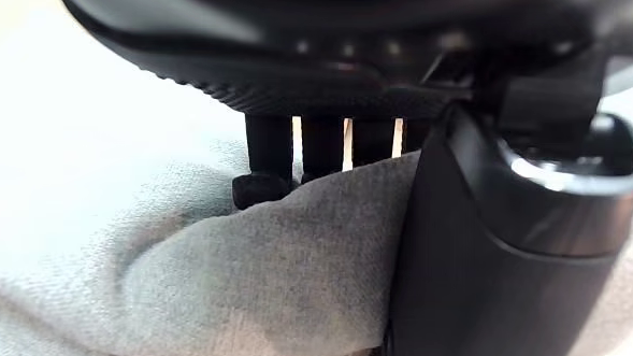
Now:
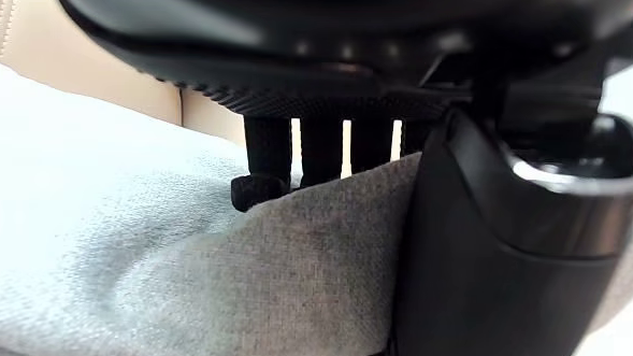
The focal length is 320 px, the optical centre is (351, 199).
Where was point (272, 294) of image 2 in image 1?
moved
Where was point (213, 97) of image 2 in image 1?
on the gripper
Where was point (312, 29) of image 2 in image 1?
on the gripper
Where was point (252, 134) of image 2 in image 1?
on the gripper
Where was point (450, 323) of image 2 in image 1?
on the gripper
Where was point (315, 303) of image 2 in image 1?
moved
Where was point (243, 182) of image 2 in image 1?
on the gripper
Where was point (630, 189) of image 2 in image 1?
on the gripper
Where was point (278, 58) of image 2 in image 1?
on the gripper
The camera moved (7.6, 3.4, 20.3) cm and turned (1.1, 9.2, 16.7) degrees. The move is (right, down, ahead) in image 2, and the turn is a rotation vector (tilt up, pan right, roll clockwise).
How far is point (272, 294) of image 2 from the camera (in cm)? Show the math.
Same point in image 1: it moved, so can't triangulate
Depth by eye ≈ 6.5 cm
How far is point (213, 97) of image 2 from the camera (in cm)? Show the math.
Same point in image 1: it moves with the camera, so can't triangulate
Depth by eye ≈ 6.9 cm
